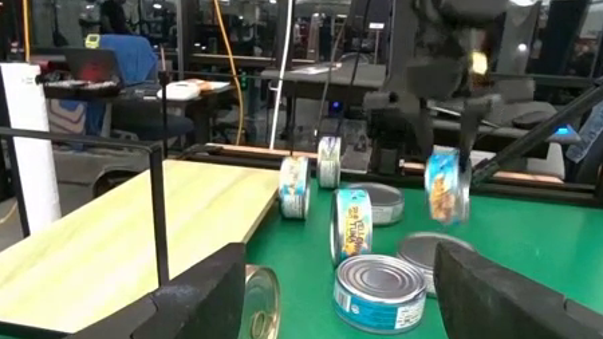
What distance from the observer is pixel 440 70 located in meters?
0.440

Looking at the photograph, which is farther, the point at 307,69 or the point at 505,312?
the point at 307,69

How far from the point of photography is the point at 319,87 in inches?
40.42

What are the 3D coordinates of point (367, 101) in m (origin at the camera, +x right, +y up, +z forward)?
(0.077, 0.079, 0.511)

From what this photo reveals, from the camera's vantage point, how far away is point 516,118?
3.026ft

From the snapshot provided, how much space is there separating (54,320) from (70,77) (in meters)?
2.420

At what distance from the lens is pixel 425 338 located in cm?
35.8

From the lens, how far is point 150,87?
7.578 ft

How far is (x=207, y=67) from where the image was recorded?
3156 mm

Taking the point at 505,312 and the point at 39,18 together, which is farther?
the point at 39,18

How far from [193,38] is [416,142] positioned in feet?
9.054

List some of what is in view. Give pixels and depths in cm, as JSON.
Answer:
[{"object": "tin", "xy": [445, 186], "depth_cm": 48.3}]

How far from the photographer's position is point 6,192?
2583 mm

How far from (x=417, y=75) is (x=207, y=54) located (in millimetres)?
2919

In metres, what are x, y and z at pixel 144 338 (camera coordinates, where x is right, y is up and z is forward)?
(-0.022, -0.023, 0.059)

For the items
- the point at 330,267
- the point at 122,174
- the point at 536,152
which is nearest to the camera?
the point at 330,267

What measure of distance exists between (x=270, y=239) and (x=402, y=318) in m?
0.215

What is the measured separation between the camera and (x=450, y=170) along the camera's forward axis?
1.576ft
